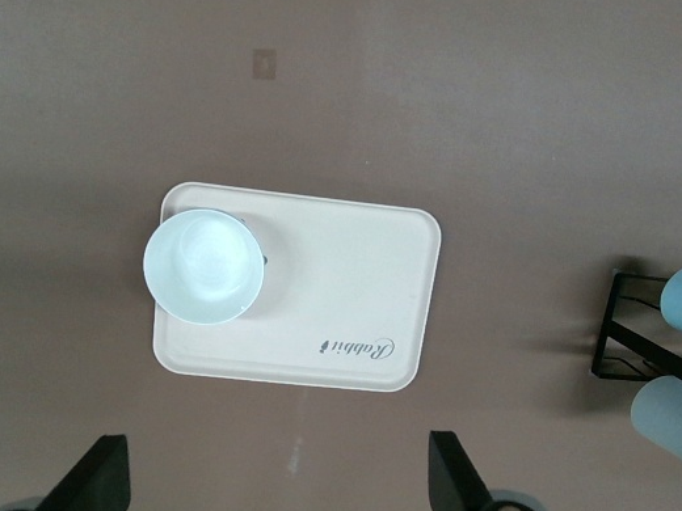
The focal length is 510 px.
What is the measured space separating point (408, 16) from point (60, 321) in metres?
0.50

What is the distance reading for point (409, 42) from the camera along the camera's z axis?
531mm

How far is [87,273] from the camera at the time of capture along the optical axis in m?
0.55

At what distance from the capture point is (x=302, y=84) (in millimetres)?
529

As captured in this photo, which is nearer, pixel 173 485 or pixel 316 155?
pixel 316 155

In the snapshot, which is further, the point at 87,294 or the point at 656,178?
the point at 656,178

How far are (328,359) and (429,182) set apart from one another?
0.23 metres

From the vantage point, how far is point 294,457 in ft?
2.06

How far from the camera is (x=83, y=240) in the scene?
0.54m

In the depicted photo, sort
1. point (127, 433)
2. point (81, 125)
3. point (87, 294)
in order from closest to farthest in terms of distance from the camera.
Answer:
point (81, 125) < point (87, 294) < point (127, 433)

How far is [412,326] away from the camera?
601 mm

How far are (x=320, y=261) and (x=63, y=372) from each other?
0.33 m

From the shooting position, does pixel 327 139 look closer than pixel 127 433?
Yes

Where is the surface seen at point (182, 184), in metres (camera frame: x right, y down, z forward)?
(-0.169, -0.076, 0.535)

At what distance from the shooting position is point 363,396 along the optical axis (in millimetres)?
617

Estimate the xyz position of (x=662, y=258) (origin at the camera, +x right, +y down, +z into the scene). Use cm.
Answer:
(38.1, 0.4, 62.0)

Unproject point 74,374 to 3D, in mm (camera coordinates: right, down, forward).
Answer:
(-310, 138, 572)

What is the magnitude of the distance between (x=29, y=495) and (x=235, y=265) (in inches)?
15.52

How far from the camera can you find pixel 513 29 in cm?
54.0

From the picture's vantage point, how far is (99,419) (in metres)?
0.59

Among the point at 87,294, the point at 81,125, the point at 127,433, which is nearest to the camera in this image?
the point at 81,125

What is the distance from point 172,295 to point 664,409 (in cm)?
51.3

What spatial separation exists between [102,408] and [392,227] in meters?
0.40
